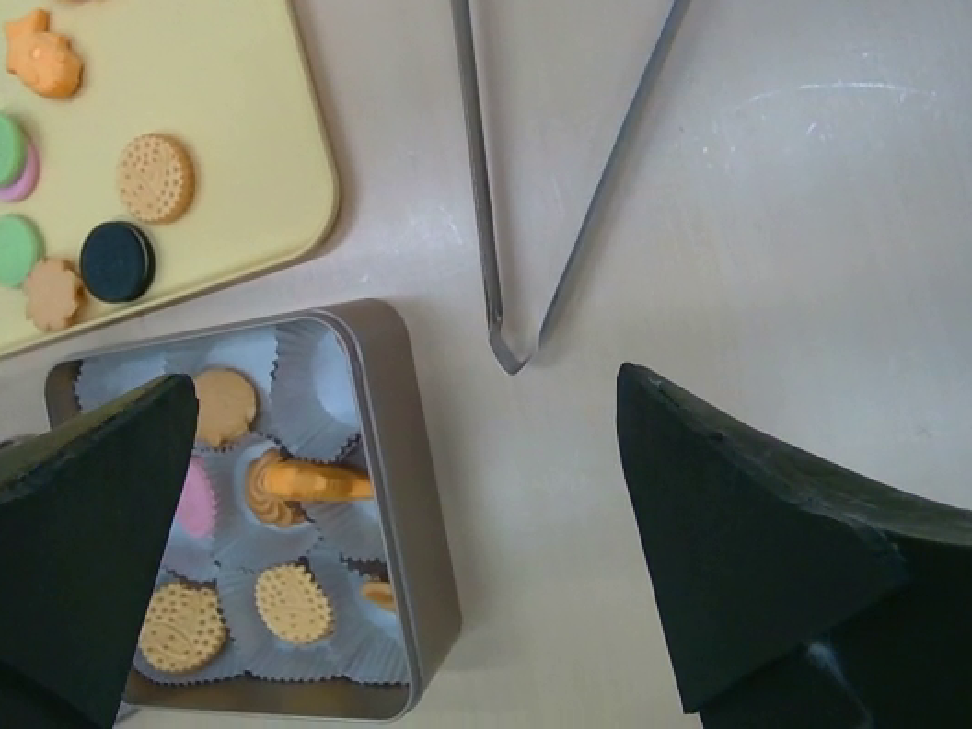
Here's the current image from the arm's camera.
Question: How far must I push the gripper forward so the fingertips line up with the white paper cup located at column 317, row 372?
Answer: About 11.6 cm along the axis.

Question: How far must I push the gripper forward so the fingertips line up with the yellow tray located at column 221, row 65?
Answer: About 25.7 cm along the axis.

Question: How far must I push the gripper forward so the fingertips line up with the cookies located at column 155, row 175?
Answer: About 21.9 cm along the axis.

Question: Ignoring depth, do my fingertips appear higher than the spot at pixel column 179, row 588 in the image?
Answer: Yes.

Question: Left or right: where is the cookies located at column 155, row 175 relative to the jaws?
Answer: My answer: left.

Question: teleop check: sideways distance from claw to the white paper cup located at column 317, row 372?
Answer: 4.8 cm to the left.

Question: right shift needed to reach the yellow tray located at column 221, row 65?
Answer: no

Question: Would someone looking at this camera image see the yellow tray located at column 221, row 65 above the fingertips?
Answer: Yes.

